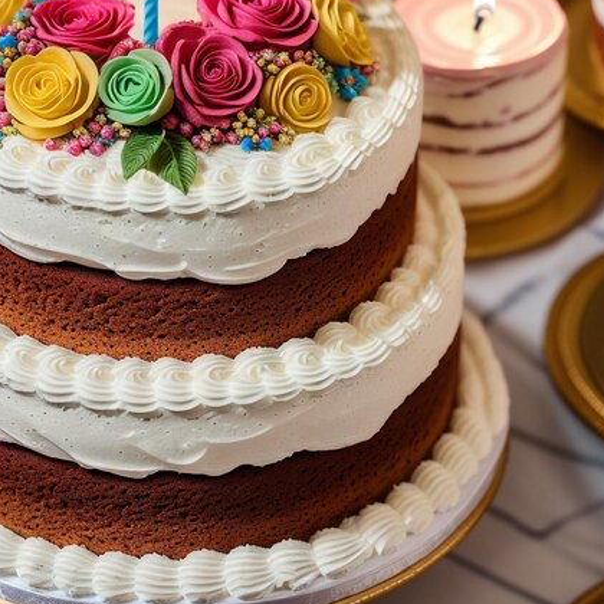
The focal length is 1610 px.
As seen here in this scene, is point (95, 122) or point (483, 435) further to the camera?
point (483, 435)

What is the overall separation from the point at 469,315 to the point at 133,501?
66cm

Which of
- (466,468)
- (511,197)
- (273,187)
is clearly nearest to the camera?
(273,187)

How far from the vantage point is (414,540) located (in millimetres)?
1819

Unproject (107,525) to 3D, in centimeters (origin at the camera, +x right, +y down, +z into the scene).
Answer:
(-21, 24, 175)

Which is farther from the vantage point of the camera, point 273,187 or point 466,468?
point 466,468

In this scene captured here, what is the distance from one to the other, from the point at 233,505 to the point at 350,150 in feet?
1.33

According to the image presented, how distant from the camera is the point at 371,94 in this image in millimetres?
1759

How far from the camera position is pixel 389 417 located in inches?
71.0

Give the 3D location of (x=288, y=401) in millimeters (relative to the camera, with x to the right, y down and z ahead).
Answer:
(-14, 104, 1678)

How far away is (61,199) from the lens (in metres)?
1.59

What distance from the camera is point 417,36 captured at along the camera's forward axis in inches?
93.1

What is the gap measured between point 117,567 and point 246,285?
1.13 feet

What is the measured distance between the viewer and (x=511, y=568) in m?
2.04

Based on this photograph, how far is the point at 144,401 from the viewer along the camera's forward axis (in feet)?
5.39

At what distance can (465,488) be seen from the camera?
74.5 inches

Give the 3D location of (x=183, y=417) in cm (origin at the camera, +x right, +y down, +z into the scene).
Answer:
(-12, 12, 166)

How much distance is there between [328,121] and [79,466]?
1.49 feet

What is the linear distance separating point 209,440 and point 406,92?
44 centimetres

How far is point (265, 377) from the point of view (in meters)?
1.66

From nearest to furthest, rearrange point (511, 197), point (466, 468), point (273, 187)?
1. point (273, 187)
2. point (466, 468)
3. point (511, 197)

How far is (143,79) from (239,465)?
1.38ft

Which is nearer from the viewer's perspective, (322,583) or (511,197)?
(322,583)
